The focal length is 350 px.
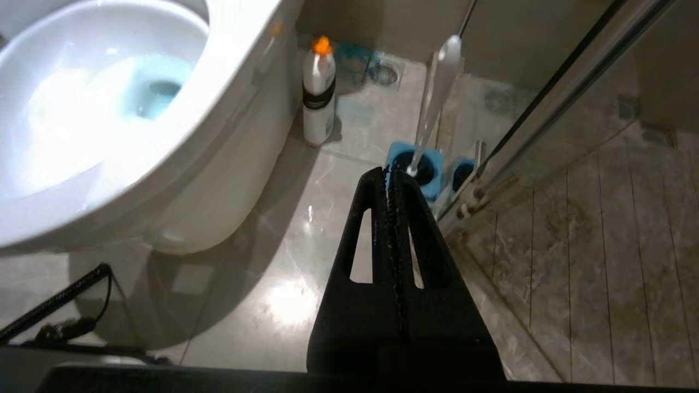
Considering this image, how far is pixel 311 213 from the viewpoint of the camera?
0.77 metres

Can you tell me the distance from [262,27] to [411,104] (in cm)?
56.2

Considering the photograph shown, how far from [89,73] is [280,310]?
506 mm

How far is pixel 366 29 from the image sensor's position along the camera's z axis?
939 mm

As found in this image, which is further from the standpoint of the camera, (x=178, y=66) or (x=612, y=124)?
(x=612, y=124)

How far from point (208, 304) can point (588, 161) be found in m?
0.94

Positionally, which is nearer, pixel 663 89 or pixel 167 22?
pixel 167 22

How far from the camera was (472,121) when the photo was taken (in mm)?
881

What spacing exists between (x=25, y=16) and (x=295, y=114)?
19.45 inches

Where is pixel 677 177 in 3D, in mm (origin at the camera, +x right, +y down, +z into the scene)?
(830, -50, 887)

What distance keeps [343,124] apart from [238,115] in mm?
434

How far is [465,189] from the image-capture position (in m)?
0.47

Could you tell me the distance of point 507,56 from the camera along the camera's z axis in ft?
2.90

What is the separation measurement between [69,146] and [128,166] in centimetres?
25.1

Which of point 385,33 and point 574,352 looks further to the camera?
point 385,33

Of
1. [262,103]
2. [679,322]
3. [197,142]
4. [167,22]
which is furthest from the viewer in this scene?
[679,322]

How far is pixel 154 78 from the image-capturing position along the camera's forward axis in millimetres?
583

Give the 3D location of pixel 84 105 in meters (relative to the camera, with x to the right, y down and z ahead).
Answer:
(-0.402, -0.137, 0.526)

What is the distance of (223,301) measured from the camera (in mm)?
678

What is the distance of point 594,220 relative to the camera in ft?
2.64

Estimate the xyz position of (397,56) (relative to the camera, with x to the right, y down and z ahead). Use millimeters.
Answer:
(130, -395, 991)

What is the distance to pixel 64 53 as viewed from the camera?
508mm

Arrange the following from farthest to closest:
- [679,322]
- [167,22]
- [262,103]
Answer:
[679,322], [262,103], [167,22]
